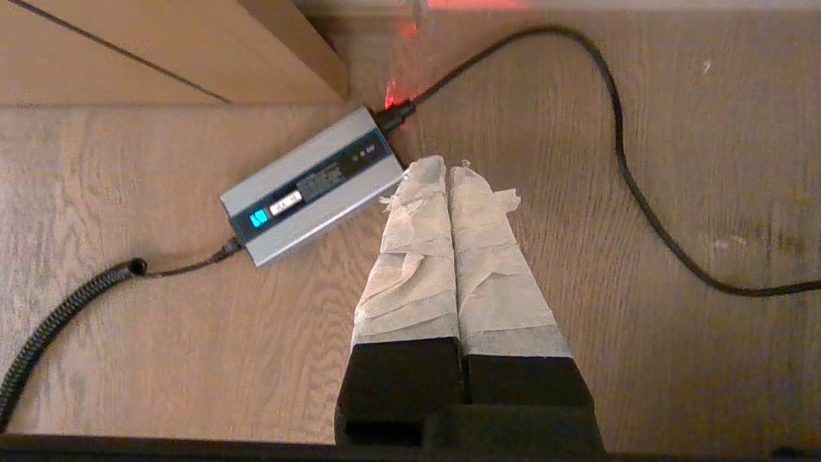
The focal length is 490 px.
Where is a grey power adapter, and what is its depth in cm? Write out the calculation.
Pixel: (311, 198)
Endpoints: (234, 234), (387, 140)
Size in the image = sqrt((387 - 234)^2 + (234 - 140)^2) = 180 px
True size ≈ 22.3 cm
Depth = focal length * true size / size in the image = 490 * 22.3 / 180 = 60.7 cm
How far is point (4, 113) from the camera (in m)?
0.725
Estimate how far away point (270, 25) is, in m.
0.392
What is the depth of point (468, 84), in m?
0.627
